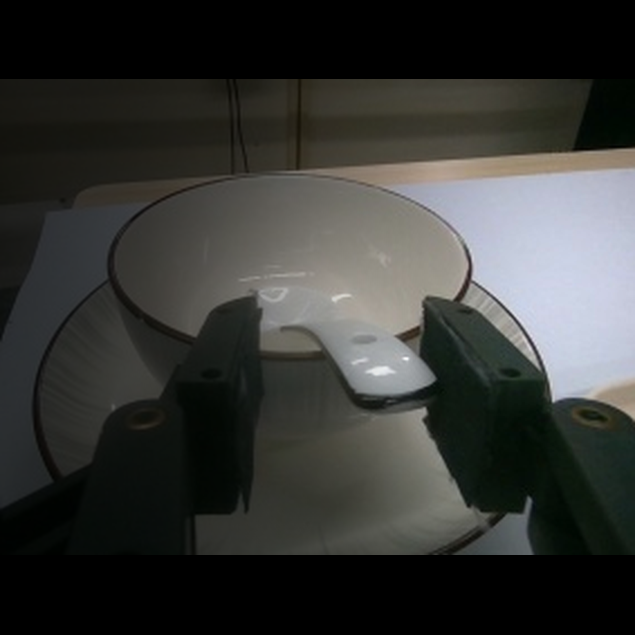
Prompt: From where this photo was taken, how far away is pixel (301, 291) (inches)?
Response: 8.1

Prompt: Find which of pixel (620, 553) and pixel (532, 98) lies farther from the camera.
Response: pixel (532, 98)

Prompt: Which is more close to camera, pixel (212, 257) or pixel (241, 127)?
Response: pixel (212, 257)

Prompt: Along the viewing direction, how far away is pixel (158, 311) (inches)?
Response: 6.7

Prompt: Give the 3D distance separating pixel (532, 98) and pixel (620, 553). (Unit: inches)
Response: 71.4

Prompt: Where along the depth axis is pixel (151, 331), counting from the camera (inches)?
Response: 5.2

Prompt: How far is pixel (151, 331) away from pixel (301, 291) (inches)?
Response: 3.4

